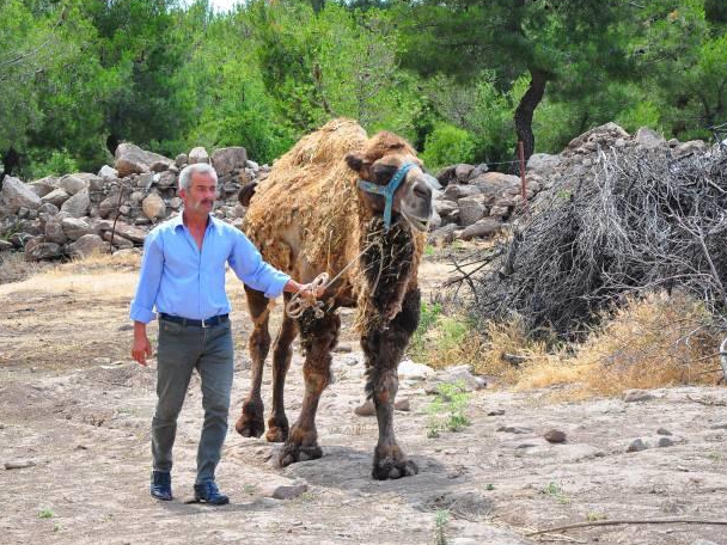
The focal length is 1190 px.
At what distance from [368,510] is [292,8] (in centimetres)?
3977

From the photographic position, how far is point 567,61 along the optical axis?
33.2 m

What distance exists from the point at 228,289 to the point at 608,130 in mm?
11266

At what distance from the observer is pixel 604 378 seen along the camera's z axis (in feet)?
34.1

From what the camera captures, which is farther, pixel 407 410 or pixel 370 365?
pixel 407 410

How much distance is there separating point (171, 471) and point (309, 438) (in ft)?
3.24

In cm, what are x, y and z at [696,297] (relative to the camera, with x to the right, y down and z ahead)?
(310, 23, 1114)

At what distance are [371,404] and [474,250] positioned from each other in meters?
13.7

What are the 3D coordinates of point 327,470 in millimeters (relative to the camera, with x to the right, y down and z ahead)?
(-247, 1340, 8044)

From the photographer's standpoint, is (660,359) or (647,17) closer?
(660,359)

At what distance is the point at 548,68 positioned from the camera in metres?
33.1

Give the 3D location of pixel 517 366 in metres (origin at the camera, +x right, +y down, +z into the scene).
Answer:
(1.56, 0.95, 12.08)

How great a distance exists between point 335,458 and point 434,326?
18.1ft

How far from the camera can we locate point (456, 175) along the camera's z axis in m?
31.2

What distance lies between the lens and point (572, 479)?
693 centimetres

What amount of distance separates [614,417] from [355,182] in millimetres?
2840

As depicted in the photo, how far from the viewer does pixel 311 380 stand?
8.37 meters

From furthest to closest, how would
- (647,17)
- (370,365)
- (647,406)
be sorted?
(647,17) → (647,406) → (370,365)

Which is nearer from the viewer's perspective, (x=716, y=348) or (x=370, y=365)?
(x=370, y=365)

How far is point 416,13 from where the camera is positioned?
111 ft

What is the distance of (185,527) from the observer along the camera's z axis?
6.52m

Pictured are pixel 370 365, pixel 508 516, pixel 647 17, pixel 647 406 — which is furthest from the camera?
pixel 647 17

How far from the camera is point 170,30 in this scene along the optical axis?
136 feet
